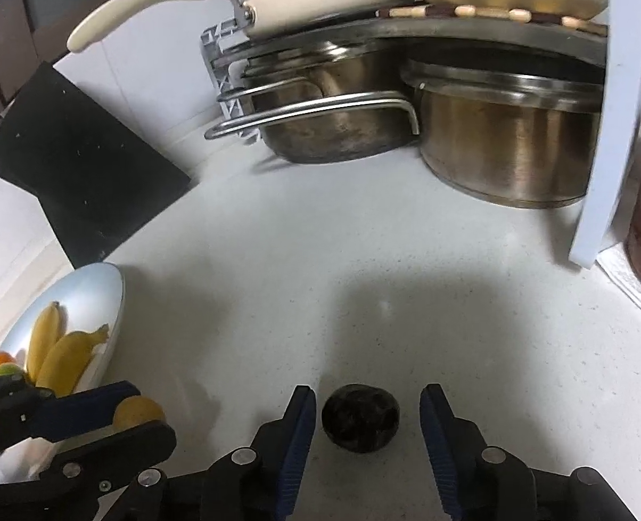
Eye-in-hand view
The dark round fruit at pixel x=360, y=417 lies at roughly 10 centimetres from the camera.
Seen from the camera, of pixel x=440, y=223 and the white counter at pixel x=415, y=303 the further one is pixel x=440, y=223.
From where the picture was taken, pixel x=246, y=102 is about 30 centimetres away.
Pixel x=244, y=494 lies at roughly 6 centimetres from the camera.
